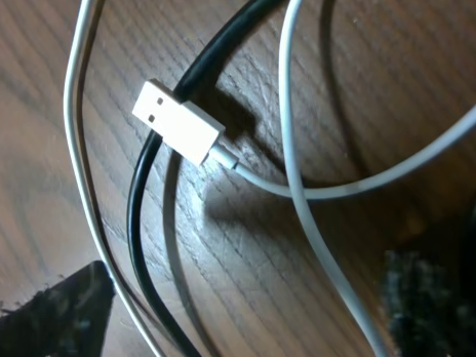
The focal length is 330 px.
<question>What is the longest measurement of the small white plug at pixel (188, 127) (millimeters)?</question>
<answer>Maybe 27 millimeters.</answer>
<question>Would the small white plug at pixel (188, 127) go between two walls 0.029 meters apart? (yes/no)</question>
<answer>Yes</answer>
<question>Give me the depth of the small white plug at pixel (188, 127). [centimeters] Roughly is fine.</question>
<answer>I'd estimate 9 centimeters.</answer>
